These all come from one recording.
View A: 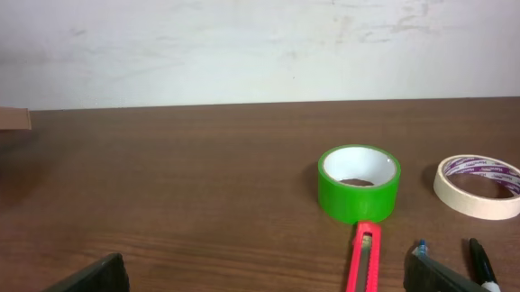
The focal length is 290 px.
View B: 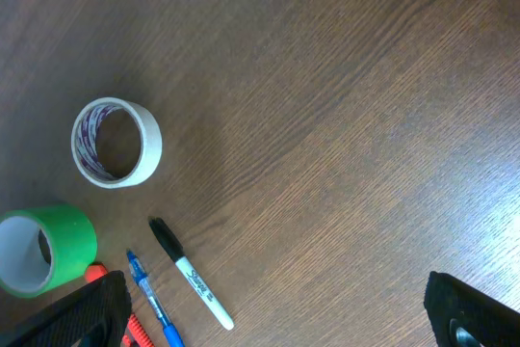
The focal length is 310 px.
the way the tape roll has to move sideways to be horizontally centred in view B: right.
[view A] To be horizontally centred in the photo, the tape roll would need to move left.
